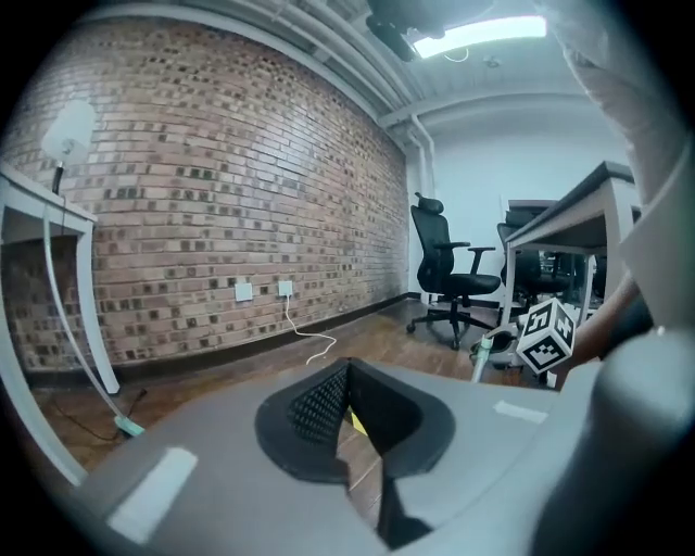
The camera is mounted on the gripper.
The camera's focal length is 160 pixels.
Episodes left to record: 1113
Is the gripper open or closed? The gripper looks mostly closed, with its black fingers meeting at the far end and a gap between them nearer the camera.
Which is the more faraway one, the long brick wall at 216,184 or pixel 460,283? pixel 460,283
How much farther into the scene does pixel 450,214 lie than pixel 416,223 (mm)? 695 mm
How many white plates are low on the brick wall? There are two white plates low on the brick wall.
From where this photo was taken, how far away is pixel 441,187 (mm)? 1915 mm
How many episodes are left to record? There are 1113 episodes left to record.
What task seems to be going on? No clear task can be made out, as the gripper isn't holding anything that can be seen.
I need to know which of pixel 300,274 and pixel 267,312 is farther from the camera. pixel 300,274
